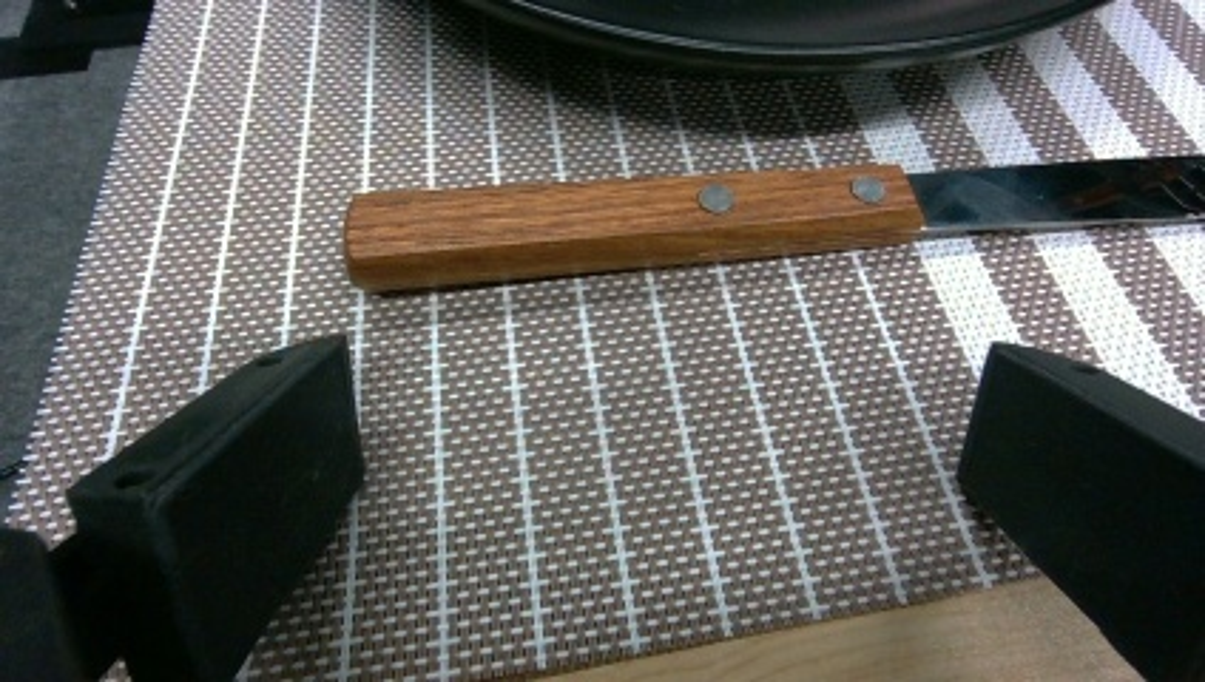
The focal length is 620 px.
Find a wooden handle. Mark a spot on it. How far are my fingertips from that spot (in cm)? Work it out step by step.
Where the fingertips would meet: at (655, 382), depth: about 11.4 cm
Wooden handle: at (427, 237), depth: about 9.8 cm
Forward = object depth - fingertip depth = 9.8 - 11.4 = -1.6 cm
Right of the fingertips: about -3.8 cm
Down from the fingertips: about -2.4 cm
Distance = sqrt(forward^2 + right^2 + down^2) = sqrt((-1.6)^2 + (-3.8)^2 + (-2.4)^2) = 4.8 cm
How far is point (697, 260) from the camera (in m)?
0.107
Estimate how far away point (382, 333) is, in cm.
10.4
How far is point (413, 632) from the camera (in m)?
0.083
